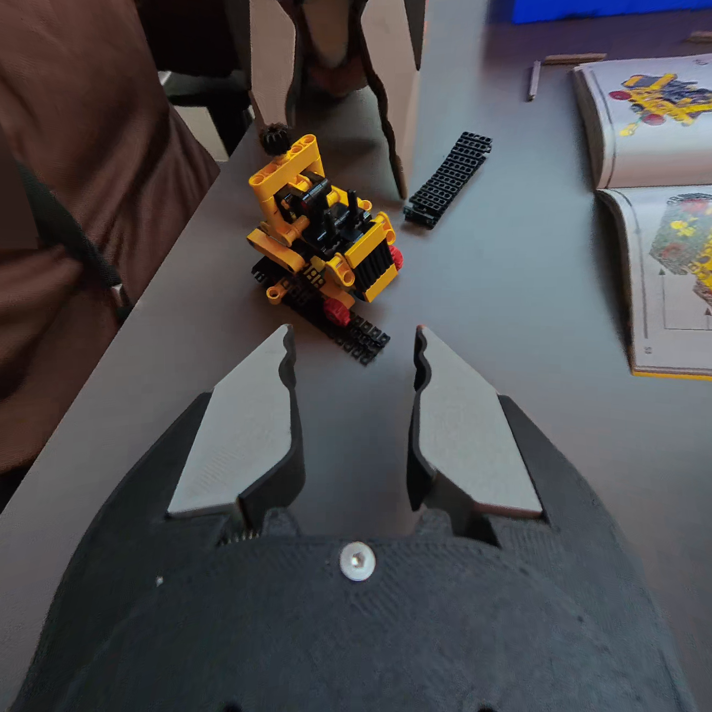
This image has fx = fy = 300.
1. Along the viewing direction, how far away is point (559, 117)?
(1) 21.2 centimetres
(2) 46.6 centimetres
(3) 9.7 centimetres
1
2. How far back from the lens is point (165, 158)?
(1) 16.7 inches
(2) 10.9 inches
2
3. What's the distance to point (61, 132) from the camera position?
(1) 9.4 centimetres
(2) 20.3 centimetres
2
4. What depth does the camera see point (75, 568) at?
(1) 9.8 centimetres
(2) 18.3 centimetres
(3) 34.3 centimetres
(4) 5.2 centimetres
4
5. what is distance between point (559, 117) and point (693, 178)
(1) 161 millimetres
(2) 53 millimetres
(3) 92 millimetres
3
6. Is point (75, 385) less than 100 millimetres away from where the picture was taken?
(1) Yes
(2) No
2
